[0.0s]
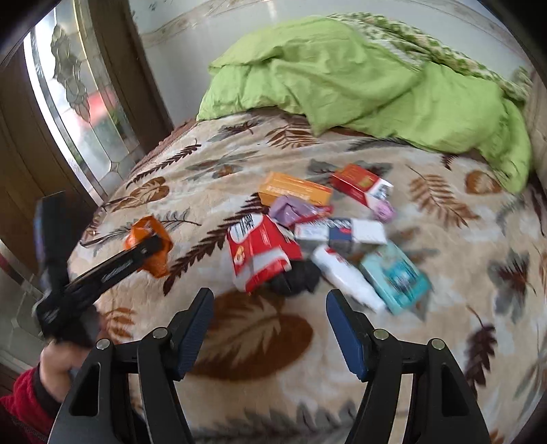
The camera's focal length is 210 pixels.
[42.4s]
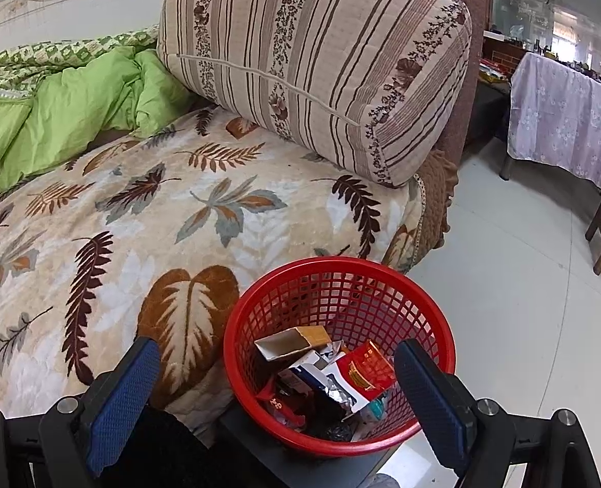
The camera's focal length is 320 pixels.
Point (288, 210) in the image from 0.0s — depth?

24.6 centimeters

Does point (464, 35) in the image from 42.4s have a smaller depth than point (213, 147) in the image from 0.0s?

yes

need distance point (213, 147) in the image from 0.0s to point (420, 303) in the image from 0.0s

53.4 centimeters

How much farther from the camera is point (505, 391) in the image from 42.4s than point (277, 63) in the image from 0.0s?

23.3 centimeters

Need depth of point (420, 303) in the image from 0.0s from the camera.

18.5 centimeters

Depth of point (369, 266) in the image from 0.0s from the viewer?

21.3 centimeters

